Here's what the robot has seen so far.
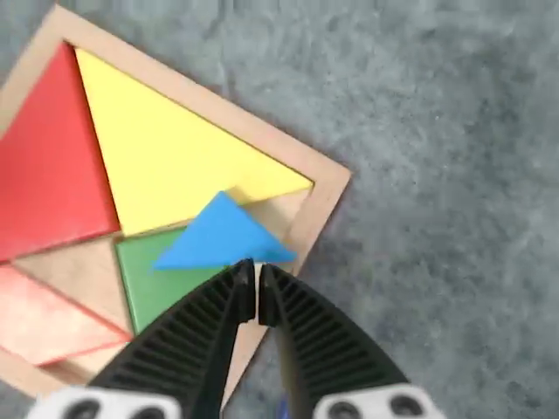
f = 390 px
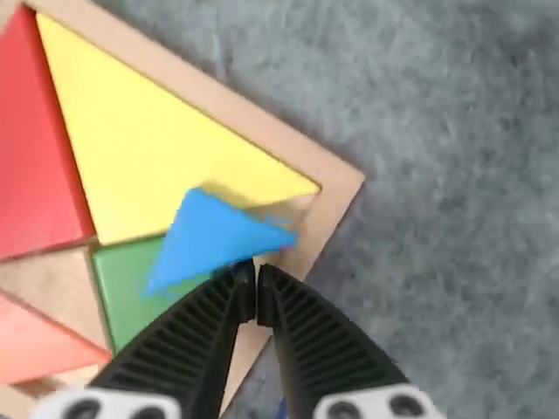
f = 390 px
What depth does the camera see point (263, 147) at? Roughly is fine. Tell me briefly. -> Roughly 12 cm from the viewpoint.
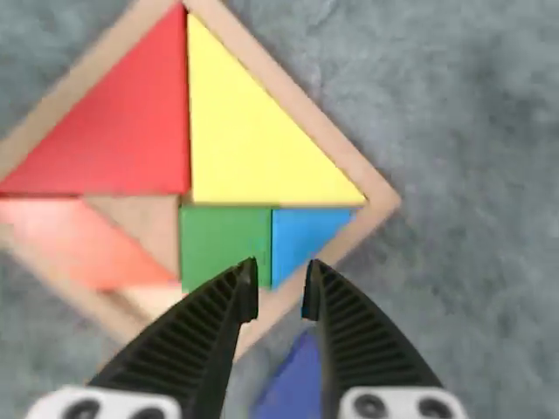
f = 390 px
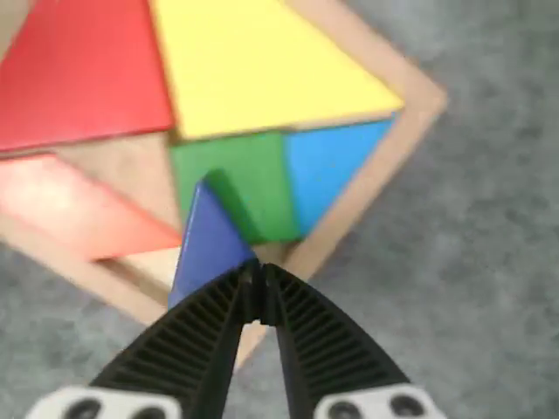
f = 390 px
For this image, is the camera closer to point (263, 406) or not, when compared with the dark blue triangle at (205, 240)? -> nope
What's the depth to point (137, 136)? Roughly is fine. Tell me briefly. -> It's about 12 cm away.
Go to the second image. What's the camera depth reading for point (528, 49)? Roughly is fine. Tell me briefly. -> Looks like 13 cm.
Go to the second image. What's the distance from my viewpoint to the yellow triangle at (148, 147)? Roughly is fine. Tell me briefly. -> Close to 12 cm.
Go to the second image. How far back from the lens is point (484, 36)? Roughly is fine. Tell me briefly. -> Its depth is about 13 cm.
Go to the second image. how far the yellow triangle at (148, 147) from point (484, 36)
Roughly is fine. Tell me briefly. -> About 11 cm, straight-line.
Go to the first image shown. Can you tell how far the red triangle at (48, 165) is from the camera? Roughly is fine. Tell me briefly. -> 13 cm from the camera.
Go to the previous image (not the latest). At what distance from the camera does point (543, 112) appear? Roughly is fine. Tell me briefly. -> 17 cm or so.
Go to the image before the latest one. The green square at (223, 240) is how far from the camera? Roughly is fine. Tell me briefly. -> I'd estimate 15 cm.
